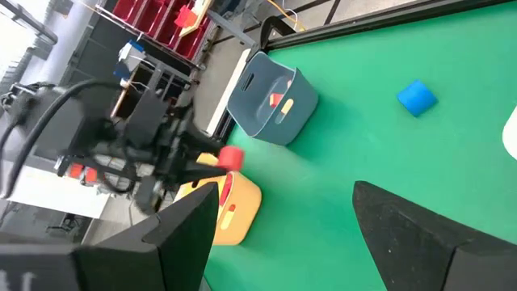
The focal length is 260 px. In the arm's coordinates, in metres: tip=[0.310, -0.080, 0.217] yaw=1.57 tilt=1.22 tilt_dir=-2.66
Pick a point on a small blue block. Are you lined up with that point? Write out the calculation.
Small blue block: at (417, 98)
Spot straight below the gripper: (479, 263)
Offset right in the image ≈ 0.018 m, ignoring height (the point only appears left of the landing spot because of the viewpoint)
Offset up in the image ≈ 0.175 m
Image right, in the arm's axes = (cos(yaw), sin(yaw)) = (cos(1.57), sin(1.57)) = (0.001, 1.000)
Image up, in the arm's axes = (-sin(yaw), cos(yaw)) = (-1.000, 0.001)
Move = offset right · image right + offset up · image up = 0.018 · (0.001, 1.000) + 0.175 · (-1.000, 0.001) = (-0.175, 0.018) m
Target = tip + move = (0.310, -0.080) + (-0.175, 0.018) = (0.135, -0.062) m
Distance to move = √((-0.175)² + 0.018²) = 0.176 m
Lined up (within 0.02 m)? 0.176 ≥ 0.02, so no
